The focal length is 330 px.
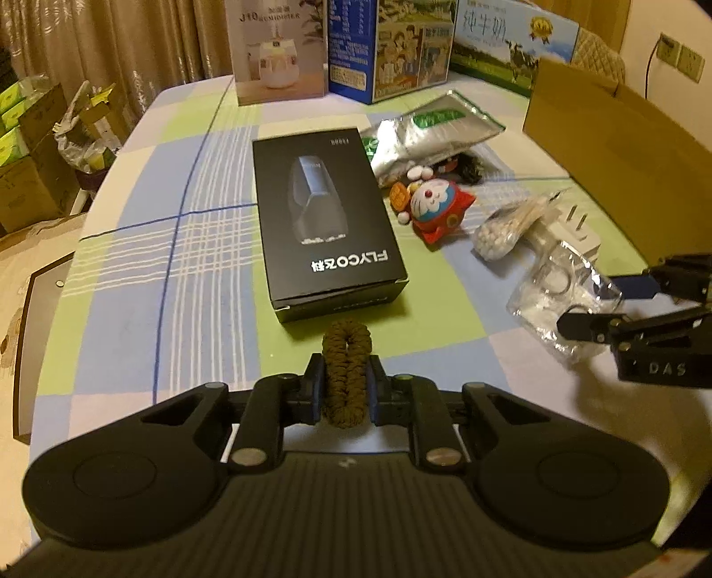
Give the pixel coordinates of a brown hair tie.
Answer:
[346, 370]

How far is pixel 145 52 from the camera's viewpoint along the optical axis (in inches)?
31.79

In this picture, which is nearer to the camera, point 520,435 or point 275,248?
point 520,435

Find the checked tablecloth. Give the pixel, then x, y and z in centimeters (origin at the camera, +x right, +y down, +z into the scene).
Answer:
[147,276], at (-16.1, -0.5, 23.3)

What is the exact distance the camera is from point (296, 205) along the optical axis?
0.194 metres

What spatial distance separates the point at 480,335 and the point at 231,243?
201mm

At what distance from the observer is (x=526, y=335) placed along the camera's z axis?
20.8 centimetres

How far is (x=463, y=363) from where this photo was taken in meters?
0.197

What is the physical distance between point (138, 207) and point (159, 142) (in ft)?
0.478

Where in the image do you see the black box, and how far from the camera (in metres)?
(325,218), 0.192 metres

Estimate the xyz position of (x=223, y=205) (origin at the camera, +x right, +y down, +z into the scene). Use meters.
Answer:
(-0.114, -0.070, 0.286)

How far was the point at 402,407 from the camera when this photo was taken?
9.6cm

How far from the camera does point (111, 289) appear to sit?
223 mm

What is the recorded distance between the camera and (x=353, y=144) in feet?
0.708

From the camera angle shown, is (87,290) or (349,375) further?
(87,290)

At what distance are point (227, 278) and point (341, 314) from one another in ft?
0.293

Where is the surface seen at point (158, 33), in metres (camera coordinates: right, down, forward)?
(-0.663, -0.873, 0.772)

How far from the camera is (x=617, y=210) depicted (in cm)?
29.5

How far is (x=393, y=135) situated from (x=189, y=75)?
1086 millimetres

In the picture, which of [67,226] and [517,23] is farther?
[67,226]
